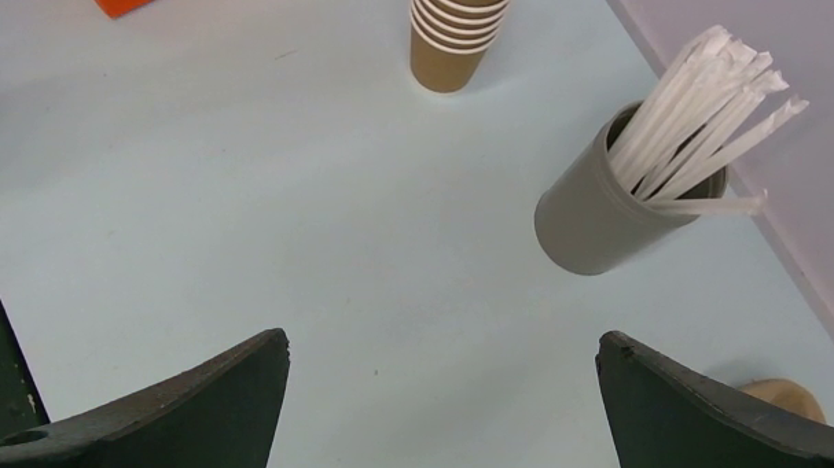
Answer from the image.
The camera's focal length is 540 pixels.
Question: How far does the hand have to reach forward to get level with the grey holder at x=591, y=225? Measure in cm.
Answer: 24.5 cm

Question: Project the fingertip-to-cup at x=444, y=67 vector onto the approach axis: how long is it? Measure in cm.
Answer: 40.4 cm

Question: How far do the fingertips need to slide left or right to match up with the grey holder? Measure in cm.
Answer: right: 12.6 cm

